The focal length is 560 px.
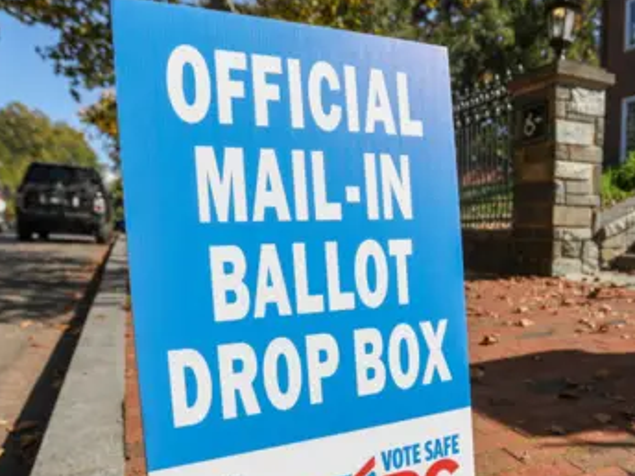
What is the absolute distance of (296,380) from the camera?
61.1 inches

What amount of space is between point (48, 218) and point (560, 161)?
1334cm

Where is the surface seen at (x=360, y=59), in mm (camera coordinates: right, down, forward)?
(137, -517, 1707)

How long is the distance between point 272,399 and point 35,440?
2172 millimetres

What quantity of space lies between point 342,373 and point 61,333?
16.2ft

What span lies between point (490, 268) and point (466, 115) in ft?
8.39

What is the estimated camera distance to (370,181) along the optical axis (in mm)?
1693

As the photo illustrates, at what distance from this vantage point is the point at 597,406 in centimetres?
265

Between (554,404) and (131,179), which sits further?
(554,404)

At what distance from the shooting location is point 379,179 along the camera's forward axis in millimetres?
1707

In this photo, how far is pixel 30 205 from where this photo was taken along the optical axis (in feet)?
51.1

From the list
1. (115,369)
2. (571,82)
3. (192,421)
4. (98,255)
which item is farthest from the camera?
(98,255)

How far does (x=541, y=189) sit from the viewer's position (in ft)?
23.2

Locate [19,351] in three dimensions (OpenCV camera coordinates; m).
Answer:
(-2.45, 0.97, 5.09)

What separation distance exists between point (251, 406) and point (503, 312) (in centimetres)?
413

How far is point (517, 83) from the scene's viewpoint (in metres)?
7.53

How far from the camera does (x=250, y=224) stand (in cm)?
153

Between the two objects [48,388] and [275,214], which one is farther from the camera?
[48,388]

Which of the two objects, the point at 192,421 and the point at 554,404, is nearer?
the point at 192,421

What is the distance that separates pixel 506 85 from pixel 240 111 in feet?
23.6

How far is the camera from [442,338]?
175 centimetres

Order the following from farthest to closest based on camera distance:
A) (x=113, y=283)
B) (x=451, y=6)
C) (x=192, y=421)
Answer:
1. (x=451, y=6)
2. (x=113, y=283)
3. (x=192, y=421)

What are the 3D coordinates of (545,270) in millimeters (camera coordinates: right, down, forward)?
(2991, 416, 7026)
